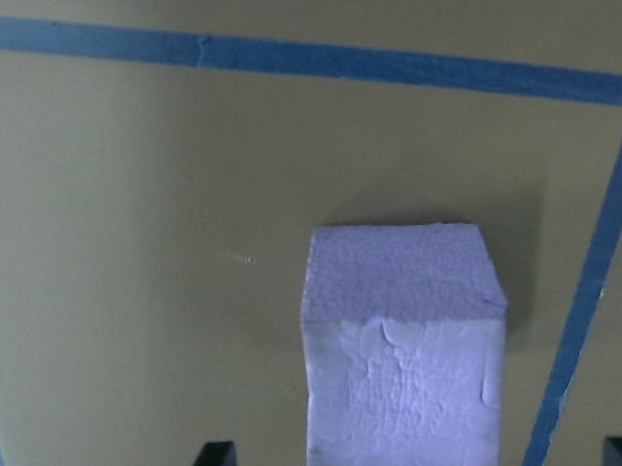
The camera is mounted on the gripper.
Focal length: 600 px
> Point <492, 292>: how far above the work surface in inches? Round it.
Relative to the work surface, the height of point <492, 292> is 2 inches.
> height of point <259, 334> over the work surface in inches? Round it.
Measured up from the work surface, point <259, 334> is at 0 inches.
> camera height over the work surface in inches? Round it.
The camera is 8 inches above the work surface.
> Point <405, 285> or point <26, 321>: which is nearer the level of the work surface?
Of point <405, 285> and point <26, 321>, point <26, 321> is lower.
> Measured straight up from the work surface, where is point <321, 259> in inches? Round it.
Point <321, 259> is 1 inch above the work surface.
